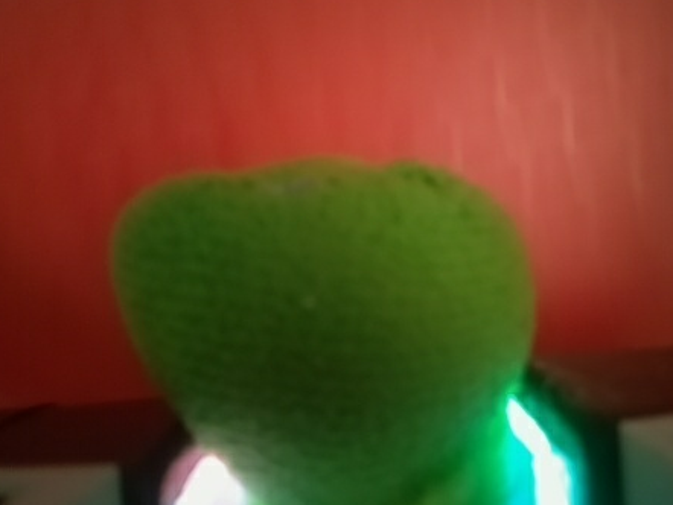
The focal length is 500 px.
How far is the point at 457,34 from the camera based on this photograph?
0.083 meters

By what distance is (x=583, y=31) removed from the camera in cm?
8.2

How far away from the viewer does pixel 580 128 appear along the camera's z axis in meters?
0.083

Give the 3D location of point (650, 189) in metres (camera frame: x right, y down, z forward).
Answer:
(0.055, -0.011, 0.083)

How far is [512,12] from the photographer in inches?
3.25

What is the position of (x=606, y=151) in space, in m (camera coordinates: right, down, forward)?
(0.047, -0.018, 0.083)

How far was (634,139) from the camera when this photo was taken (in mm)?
83

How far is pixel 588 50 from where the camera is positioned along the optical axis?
8.2 cm

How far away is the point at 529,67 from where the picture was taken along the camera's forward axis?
0.083 metres

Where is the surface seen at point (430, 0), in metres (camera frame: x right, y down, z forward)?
(0.016, -0.043, 0.083)

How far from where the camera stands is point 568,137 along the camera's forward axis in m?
0.084

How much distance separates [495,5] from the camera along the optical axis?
8.3 centimetres
